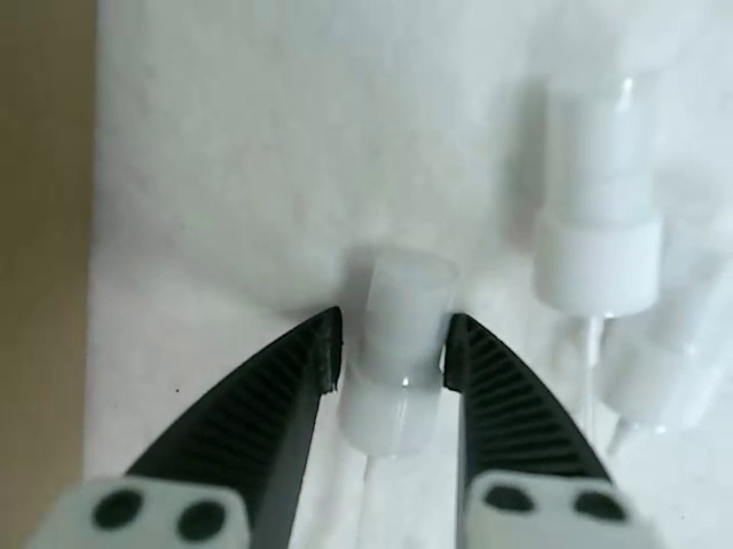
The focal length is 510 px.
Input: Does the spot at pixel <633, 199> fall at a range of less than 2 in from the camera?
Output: nope
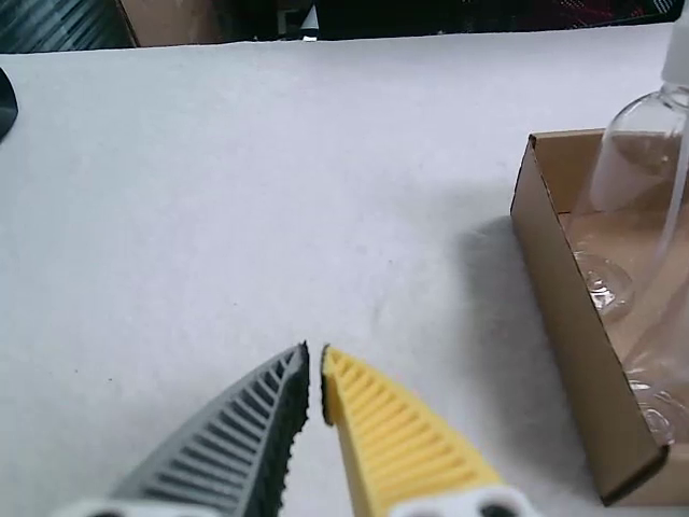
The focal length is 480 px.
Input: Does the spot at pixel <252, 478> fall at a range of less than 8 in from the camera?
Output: yep
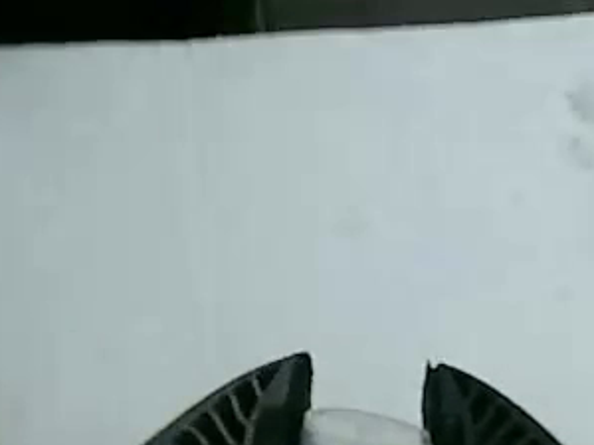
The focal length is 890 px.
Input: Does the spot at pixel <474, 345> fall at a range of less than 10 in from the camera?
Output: nope
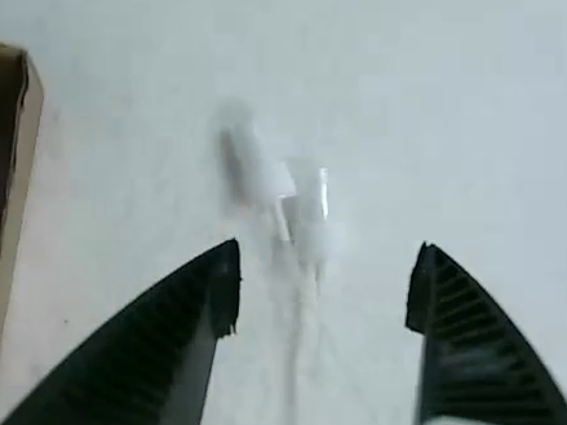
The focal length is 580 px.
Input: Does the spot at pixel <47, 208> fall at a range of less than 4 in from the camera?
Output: nope
